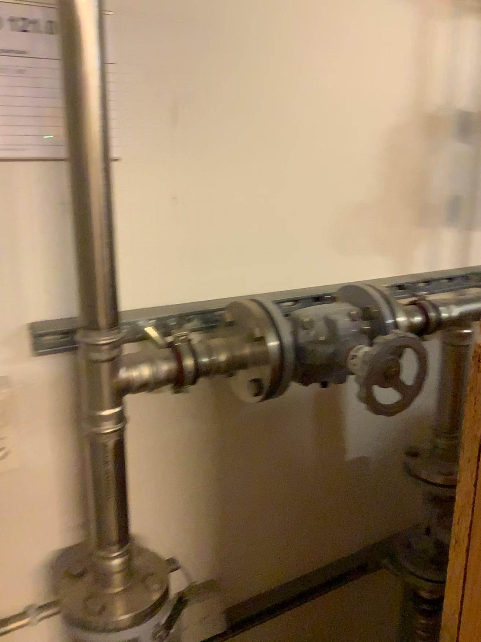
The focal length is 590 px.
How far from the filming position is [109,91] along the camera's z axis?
882 mm

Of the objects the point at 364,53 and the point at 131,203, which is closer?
the point at 131,203

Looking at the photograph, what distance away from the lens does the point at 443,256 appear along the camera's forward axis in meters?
1.36

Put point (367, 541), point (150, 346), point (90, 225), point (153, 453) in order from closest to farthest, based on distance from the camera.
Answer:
point (90, 225) < point (150, 346) < point (153, 453) < point (367, 541)

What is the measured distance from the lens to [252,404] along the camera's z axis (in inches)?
45.7

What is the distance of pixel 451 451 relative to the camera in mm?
1248

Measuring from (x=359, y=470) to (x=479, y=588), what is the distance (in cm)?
105

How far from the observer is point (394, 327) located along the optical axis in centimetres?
95

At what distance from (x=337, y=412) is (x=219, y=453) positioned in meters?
0.30

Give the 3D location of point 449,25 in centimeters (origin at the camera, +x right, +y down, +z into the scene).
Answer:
(43, -61, 120)

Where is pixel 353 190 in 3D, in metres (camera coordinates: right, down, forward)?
(0.23, -0.27, 1.18)

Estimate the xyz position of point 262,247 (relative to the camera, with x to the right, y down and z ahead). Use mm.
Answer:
(43, -139, 1113)

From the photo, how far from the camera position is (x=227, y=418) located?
46.0 inches

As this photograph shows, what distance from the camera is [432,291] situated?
1136mm

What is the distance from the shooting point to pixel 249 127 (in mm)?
1038

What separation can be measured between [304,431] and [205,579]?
1.22 feet

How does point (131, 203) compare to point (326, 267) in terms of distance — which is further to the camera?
point (326, 267)

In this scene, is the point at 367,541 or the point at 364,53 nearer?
the point at 364,53

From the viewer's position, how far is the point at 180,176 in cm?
100

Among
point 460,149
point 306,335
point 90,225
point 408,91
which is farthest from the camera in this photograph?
point 460,149

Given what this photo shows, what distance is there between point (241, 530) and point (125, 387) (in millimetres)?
598

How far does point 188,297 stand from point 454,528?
726 millimetres

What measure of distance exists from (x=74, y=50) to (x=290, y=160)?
0.45m
